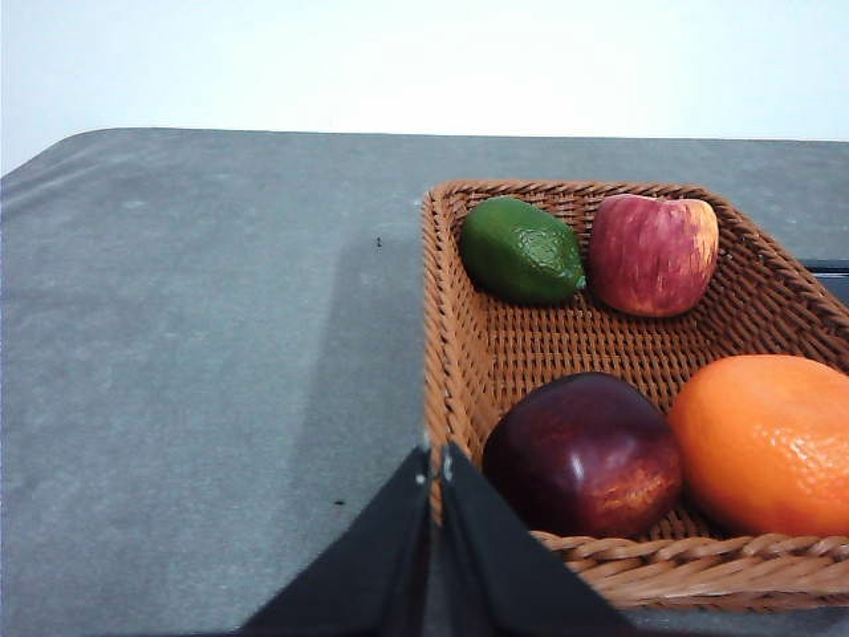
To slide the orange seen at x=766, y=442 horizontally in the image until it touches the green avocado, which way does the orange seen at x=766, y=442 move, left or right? Left.
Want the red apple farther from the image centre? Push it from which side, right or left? Left.
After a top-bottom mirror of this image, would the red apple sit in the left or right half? Right.
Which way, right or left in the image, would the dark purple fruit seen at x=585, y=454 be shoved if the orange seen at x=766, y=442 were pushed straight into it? Left.
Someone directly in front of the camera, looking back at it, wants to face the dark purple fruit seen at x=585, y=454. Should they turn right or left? Left.
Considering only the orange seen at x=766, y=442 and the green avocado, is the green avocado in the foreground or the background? The background.
